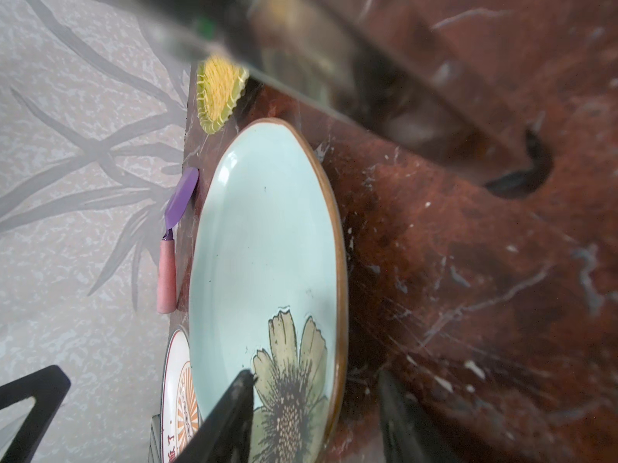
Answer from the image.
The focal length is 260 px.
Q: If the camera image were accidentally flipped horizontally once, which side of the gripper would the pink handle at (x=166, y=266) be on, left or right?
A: right
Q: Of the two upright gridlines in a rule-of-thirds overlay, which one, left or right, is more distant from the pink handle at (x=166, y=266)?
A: right
